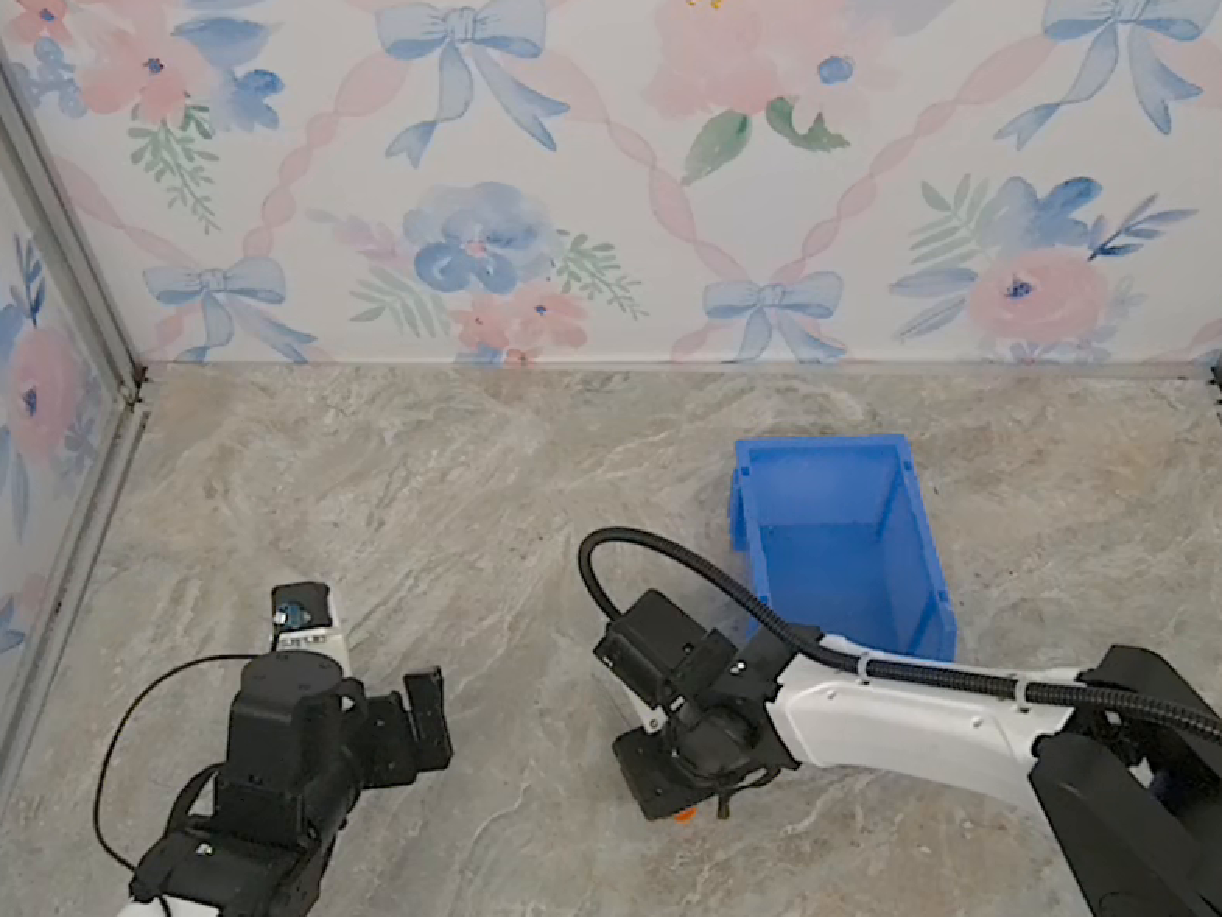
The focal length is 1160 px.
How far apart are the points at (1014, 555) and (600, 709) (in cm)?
41.5
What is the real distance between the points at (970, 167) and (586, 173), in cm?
35.4
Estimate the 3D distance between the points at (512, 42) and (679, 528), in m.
0.456
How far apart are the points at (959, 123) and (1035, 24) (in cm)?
10.4
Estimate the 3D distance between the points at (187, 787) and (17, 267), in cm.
64.5
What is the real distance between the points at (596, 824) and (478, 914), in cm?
11.3
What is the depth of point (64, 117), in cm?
102.8
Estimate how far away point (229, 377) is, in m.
1.224
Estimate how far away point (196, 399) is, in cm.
120.6
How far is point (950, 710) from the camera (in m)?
0.579
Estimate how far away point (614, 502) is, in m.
1.120
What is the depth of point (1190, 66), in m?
0.994
